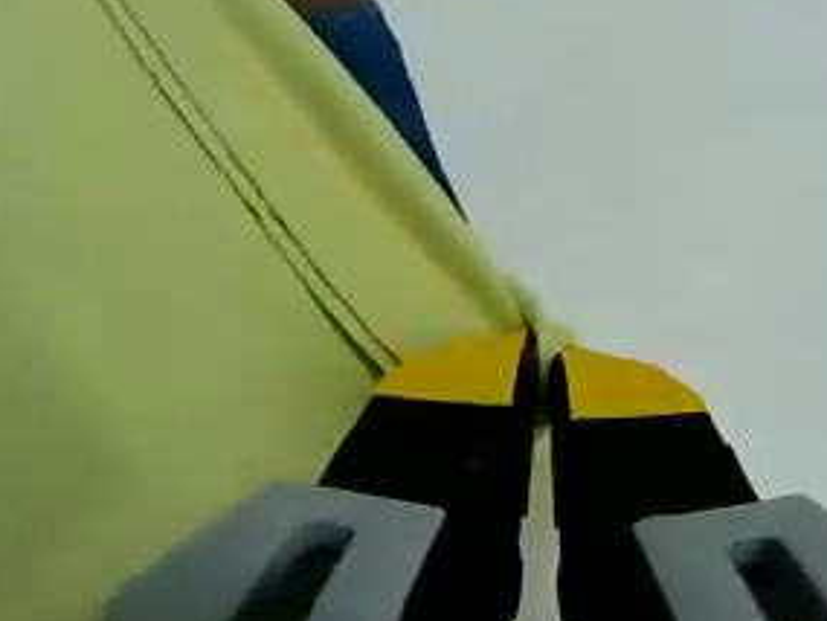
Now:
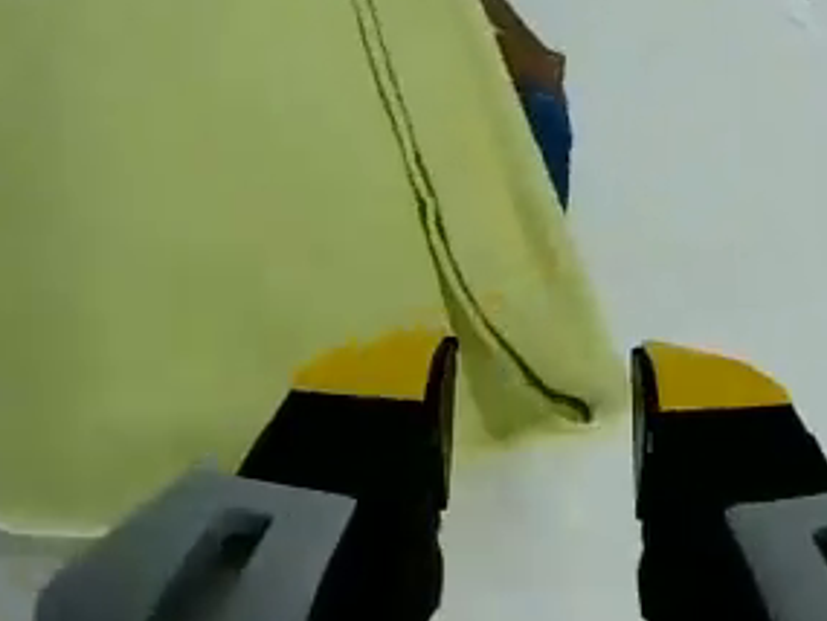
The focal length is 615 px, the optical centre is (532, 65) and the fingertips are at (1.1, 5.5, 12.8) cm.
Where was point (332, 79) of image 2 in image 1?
[117, 113]
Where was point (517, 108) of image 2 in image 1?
[321, 46]
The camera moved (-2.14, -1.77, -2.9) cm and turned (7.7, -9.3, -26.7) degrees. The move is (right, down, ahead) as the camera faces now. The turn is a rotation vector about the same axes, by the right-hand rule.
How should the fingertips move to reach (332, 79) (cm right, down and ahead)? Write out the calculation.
Same point in image 1: (117, 113)
Lens distortion: too large to triangulate
Depth ≈ 16.8 cm
Right of the camera ≈ -5.7 cm
Down from the camera ≈ 0.4 cm
Offset = (right, down, depth) - fingertips = (-5.7, 0.4, 16.8) - (1.1, 5.5, 12.8) = (-6.8, -5.1, 4.0) cm
Between the fingers? no
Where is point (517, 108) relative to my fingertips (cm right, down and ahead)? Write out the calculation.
Same point in image 1: (321, 46)
Lens distortion: too large to triangulate
Depth ≈ 19.1 cm
Right of the camera = (x - centre x) · depth / focal length = (517 - 532) · 19.1 / 615 = -0.5 cm
Down from the camera = (y - centre y) · depth / focal length = (108 - 65) · 19.1 / 615 = 1.3 cm
Offset = (right, down, depth) - fingertips = (-0.5, 1.3, 19.1) - (1.1, 5.5, 12.8) = (-1.6, -4.2, 6.3) cm
Between the fingers? no
